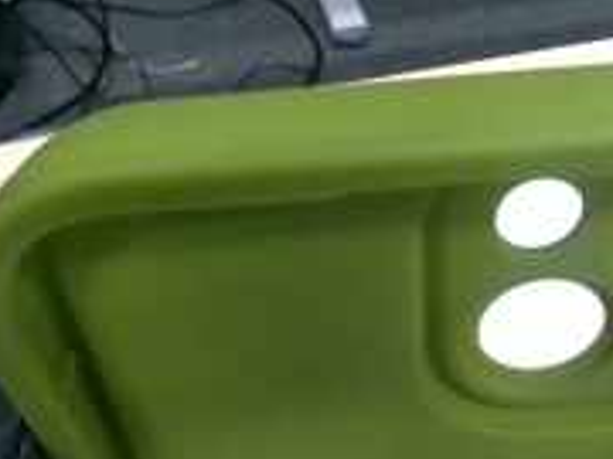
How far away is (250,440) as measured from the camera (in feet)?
0.250

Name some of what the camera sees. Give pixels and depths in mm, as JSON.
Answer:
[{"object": "green phone case", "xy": [389, 450], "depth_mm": 77}]

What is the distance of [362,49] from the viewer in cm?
142.2

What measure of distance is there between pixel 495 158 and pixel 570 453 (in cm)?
4.0

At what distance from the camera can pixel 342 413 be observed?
0.243ft

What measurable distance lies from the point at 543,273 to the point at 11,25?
5.024ft

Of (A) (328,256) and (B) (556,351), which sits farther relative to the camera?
(B) (556,351)

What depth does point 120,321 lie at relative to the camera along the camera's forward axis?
69 mm

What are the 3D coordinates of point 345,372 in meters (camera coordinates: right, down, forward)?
(0.004, 0.014, 0.071)

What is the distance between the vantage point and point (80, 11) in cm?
150.4

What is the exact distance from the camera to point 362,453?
0.077 metres

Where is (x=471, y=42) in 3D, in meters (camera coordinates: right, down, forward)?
(0.317, -0.354, 1.424)

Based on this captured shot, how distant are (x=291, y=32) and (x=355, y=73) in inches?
6.47

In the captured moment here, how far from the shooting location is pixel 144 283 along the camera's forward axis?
0.066m

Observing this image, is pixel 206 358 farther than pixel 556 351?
No

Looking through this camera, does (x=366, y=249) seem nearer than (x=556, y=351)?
Yes

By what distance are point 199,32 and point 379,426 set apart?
1.461 metres

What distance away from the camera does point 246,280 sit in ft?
0.216
